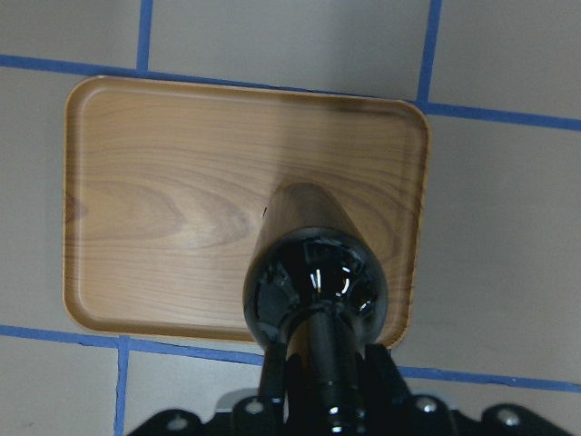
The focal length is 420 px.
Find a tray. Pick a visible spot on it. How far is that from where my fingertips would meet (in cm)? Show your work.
Where the fingertips would meet: pixel (325, 370), depth ≈ 16.0 cm
Tray: pixel (176, 167), depth ≈ 36.6 cm
Forward = object depth − fingertip depth = 36.6 − 16.0 = 20.6 cm
Right of the fingertips ≈ -11.5 cm
Down from the fingertips ≈ -10.2 cm
Distance = √(forward² + right² + down²) = √(20.6² + (-11.5)² + (-10.2)²) = 25.7 cm
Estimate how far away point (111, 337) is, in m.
0.387
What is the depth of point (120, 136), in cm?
36.2
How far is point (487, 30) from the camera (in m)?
0.357
